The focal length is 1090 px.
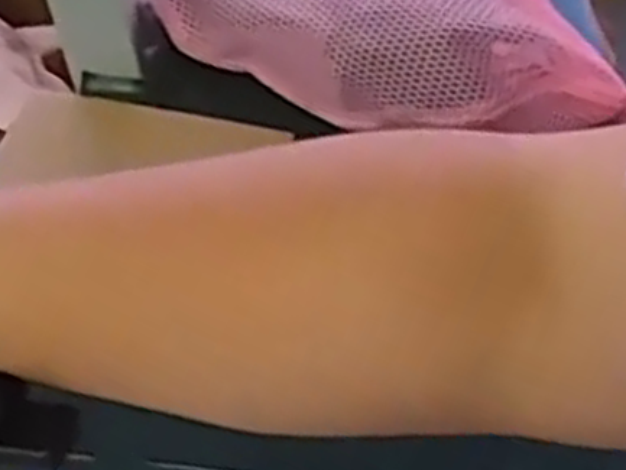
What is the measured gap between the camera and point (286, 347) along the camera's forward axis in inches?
13.80

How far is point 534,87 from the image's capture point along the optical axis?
54.8cm

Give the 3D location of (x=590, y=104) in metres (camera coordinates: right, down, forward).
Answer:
(0.140, -0.066, 0.545)

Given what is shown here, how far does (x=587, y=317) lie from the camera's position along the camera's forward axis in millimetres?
341

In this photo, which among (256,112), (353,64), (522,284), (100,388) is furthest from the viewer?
(256,112)

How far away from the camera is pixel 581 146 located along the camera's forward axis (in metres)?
0.35

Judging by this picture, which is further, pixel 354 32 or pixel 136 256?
pixel 354 32

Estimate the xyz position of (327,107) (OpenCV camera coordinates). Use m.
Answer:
(0.008, -0.068, 0.574)

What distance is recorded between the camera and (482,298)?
34.2 cm

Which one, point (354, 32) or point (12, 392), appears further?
point (354, 32)

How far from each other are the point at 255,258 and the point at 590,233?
0.10 m

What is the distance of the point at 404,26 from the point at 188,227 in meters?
0.24

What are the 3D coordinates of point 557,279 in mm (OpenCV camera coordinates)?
(76, 14, 340)

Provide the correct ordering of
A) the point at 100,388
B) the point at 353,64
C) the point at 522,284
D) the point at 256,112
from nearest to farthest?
the point at 522,284 < the point at 100,388 < the point at 353,64 < the point at 256,112

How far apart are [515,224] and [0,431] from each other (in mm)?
184

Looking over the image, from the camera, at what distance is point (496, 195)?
34.9 cm

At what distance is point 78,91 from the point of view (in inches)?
23.72

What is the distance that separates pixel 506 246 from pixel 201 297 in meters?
0.10

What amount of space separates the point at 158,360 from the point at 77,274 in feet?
0.13

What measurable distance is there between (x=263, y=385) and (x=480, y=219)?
0.292 feet

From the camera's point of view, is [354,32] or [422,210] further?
[354,32]

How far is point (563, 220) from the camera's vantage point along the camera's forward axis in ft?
1.12

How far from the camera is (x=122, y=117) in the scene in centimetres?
59.0
